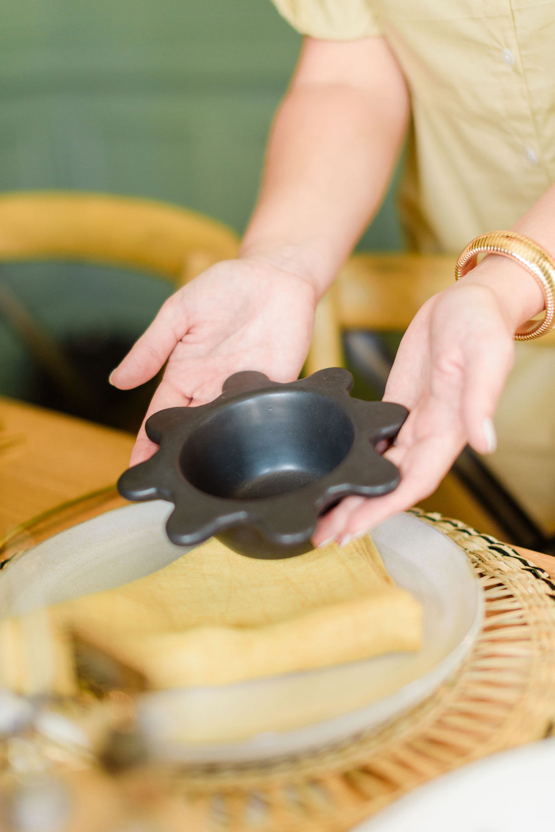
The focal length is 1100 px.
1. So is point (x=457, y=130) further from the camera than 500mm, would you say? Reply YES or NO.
YES.
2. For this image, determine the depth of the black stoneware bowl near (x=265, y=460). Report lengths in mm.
739mm.
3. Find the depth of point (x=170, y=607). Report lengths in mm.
637mm.
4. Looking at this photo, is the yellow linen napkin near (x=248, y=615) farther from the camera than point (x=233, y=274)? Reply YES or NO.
NO.
